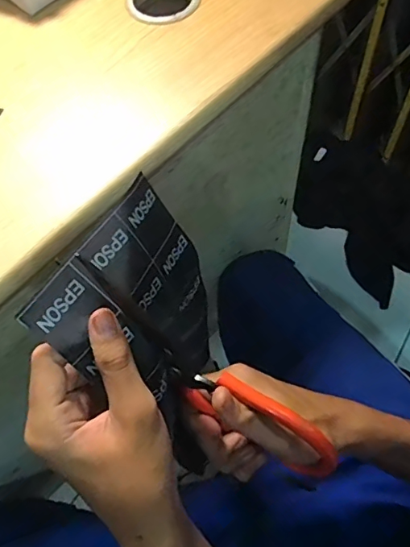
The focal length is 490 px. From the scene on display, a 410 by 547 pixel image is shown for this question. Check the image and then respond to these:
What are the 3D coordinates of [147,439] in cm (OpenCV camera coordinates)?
(-3.0, 8.7, 26.9)

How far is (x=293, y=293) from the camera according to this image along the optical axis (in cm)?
73.2

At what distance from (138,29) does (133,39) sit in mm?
11

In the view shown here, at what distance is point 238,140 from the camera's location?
1.626 feet

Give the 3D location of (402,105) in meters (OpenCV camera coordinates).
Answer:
(0.425, -0.362, 1.037)

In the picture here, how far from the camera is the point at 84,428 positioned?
0.268m

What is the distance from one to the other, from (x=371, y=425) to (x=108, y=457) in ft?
0.613

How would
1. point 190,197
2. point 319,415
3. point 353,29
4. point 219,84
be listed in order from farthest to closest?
point 353,29 → point 190,197 → point 219,84 → point 319,415

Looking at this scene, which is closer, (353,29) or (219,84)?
(219,84)

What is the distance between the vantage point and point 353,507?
44.6 cm

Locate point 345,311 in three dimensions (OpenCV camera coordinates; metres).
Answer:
(0.309, 0.081, 1.092)

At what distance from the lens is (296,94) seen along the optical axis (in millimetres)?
538

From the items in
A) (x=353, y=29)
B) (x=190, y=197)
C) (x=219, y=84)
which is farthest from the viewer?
(x=353, y=29)

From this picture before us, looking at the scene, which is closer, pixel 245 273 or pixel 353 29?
pixel 245 273

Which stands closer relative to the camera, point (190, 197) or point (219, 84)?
point (219, 84)

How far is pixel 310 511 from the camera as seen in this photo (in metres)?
0.457

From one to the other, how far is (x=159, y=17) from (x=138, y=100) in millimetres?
91

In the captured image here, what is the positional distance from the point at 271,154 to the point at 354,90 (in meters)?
0.603

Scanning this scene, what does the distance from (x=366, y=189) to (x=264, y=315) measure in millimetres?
539

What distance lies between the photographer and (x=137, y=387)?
0.274 meters

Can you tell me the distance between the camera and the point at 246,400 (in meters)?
0.296

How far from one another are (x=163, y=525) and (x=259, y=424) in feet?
0.245

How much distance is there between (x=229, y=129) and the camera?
0.471m
